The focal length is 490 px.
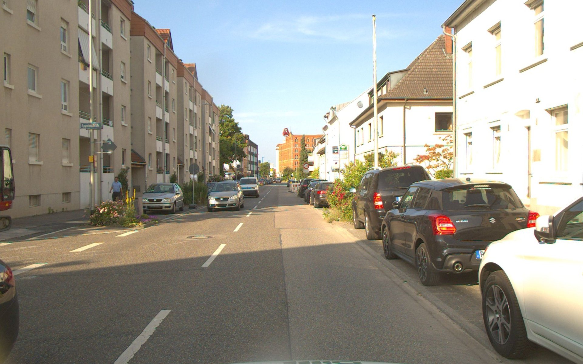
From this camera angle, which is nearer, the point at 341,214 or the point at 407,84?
the point at 341,214

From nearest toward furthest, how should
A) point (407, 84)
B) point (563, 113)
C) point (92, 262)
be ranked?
1. point (92, 262)
2. point (563, 113)
3. point (407, 84)

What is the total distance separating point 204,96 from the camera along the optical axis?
69450 millimetres

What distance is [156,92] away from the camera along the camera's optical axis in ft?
143

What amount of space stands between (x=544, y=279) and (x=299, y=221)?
47.0 ft

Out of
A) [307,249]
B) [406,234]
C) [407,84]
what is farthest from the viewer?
[407,84]

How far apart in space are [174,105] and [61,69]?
25.9 m

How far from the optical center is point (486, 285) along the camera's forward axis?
476cm

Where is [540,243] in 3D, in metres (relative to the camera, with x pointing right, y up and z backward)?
(1.89, -0.48, -3.79)

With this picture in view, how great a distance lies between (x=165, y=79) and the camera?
145ft

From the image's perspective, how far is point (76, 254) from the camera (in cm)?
1024

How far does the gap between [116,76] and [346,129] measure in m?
34.7

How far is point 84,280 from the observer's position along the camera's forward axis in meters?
7.44

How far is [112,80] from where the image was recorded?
30.8m

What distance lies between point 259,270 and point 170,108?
41.5 m

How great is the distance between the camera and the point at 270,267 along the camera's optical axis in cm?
865

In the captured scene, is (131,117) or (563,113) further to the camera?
(131,117)

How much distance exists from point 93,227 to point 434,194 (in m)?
12.6

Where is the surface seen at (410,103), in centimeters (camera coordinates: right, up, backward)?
(824, 520, -3532)

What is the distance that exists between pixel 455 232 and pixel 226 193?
19.2m

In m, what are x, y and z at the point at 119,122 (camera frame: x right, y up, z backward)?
(-11.54, 3.50, -32.02)

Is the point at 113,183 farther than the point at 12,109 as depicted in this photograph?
Yes

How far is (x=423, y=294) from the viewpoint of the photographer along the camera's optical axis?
662cm
